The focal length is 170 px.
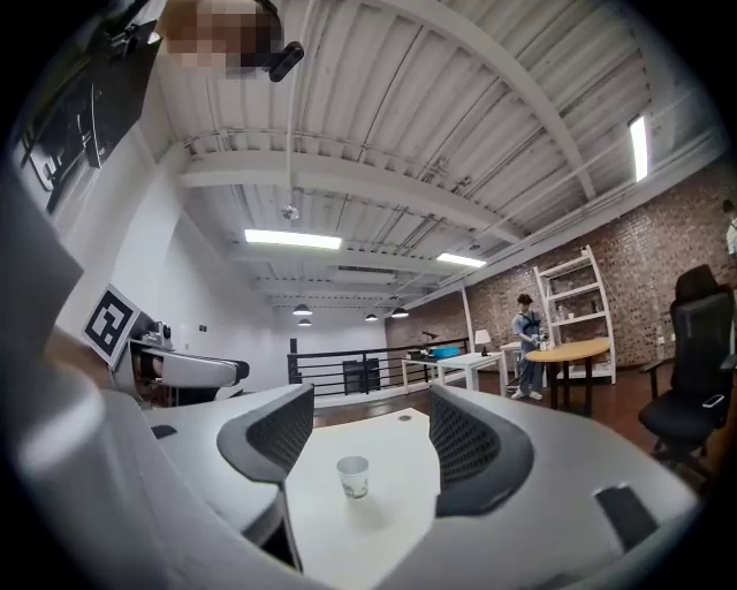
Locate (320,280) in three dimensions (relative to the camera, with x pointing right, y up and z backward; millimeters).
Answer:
(-1431, 503, -4856)

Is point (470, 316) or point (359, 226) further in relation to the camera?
point (470, 316)

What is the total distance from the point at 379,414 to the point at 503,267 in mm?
4007

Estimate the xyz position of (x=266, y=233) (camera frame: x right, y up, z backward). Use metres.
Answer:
(-1.201, 0.749, -1.768)

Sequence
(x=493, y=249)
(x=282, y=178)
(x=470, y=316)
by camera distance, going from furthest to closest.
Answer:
(x=470, y=316) > (x=493, y=249) > (x=282, y=178)

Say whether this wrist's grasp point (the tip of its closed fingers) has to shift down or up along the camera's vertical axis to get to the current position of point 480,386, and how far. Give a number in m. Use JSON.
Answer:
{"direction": "down", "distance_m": 1.735}

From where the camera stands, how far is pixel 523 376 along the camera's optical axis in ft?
6.225

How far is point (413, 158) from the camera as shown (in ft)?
5.327

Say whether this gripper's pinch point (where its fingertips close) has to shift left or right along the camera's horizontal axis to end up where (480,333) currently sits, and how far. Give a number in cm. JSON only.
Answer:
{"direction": "right", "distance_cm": 155.4}

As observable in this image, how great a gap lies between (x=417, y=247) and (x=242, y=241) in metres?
3.460

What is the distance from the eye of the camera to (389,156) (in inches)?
62.48

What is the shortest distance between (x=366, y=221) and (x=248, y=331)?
372.7cm

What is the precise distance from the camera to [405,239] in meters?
3.214

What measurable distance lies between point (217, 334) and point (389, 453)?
3347 mm

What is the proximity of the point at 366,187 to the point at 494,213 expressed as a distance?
2.359 m

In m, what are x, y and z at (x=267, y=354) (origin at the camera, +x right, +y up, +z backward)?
(-3.101, -1.692, -4.672)

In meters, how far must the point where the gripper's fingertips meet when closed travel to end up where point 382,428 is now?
0.712

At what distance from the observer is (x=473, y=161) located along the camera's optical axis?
5.232 feet

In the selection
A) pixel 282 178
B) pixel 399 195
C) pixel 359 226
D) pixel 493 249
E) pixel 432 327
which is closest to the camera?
pixel 282 178

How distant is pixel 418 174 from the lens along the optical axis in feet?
6.034

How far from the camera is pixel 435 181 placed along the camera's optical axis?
1.940 m

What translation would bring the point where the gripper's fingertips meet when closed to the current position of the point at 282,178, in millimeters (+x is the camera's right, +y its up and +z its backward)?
(-829, 1195, -1252)

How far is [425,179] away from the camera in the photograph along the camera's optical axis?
1905 millimetres

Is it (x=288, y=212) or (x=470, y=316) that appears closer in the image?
(x=288, y=212)

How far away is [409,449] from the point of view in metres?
0.458

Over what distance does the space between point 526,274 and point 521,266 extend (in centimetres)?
22.6
